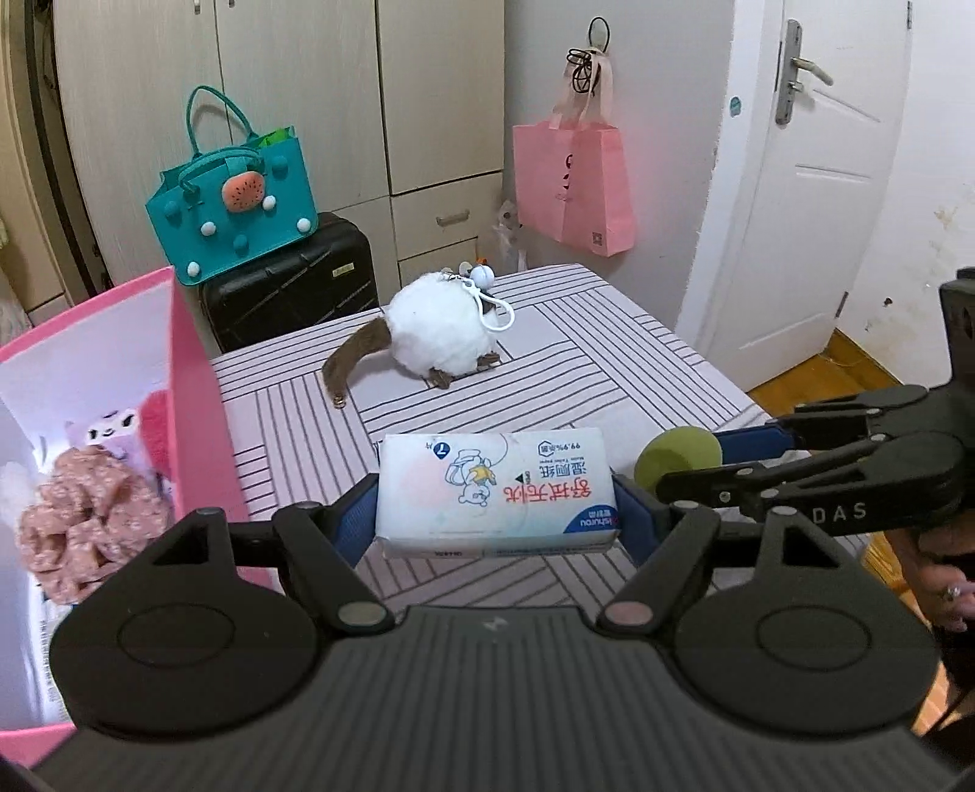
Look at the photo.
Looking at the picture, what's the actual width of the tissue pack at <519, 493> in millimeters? 38
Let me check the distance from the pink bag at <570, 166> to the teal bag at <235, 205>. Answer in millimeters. 649
